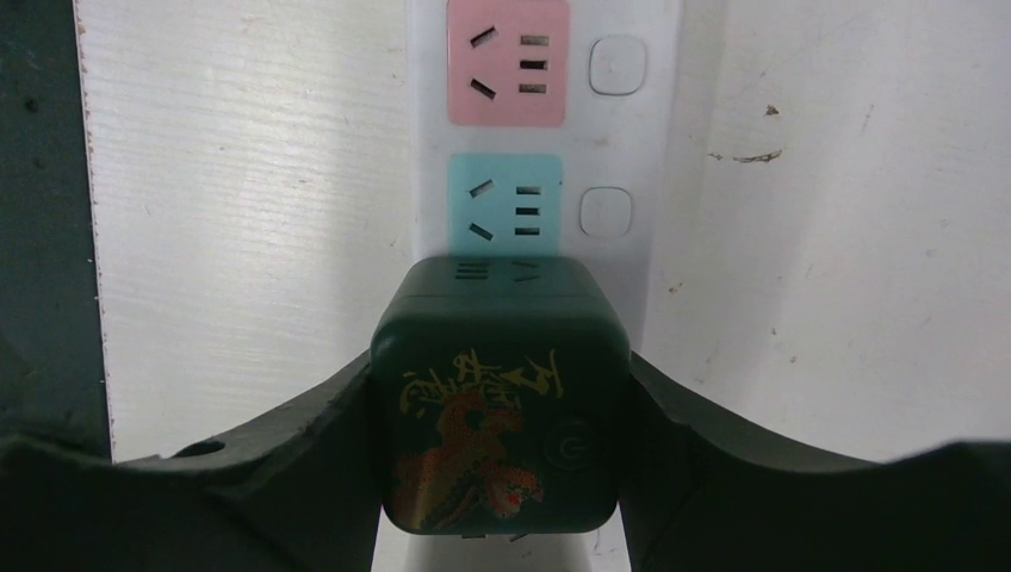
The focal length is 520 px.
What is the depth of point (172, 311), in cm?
19.1
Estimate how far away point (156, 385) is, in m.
0.200
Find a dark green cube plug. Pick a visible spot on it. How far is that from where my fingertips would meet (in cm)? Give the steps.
Where the fingertips would meet: at (502, 352), depth ≈ 14.9 cm
Dark green cube plug: at (500, 340), depth ≈ 10.8 cm
Ahead = object depth − fingertip depth = 10.8 − 14.9 = -4.1 cm
Right of the fingertips ≈ 0.0 cm
Down from the fingertips ≈ -0.7 cm
Straight-line distance = √(ahead² + right² + down²) = √((-4.1)² + 0.0² + (-0.7)²) = 4.2 cm
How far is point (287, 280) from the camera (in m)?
0.190
